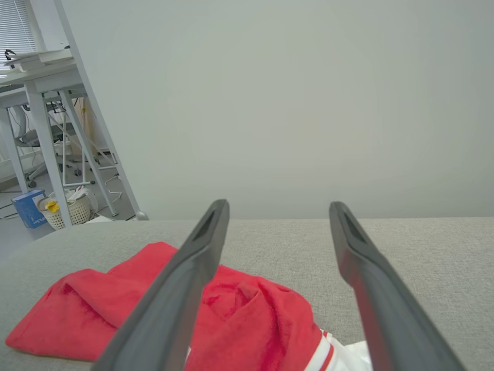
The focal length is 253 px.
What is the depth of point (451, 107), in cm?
45.6
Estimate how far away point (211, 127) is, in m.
0.62
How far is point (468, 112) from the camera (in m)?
0.45
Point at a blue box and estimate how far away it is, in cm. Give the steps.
Pixel: (30, 206)
Edge pixels: (26, 193), (40, 226)
Span in the image = sqrt((40 - 26)^2 + (226 - 193)^2) = 36 px
Actual span: about 19.8 cm
Depth = focal length * actual span / span in the image = 253 * 19.8 / 36 = 139.2 cm
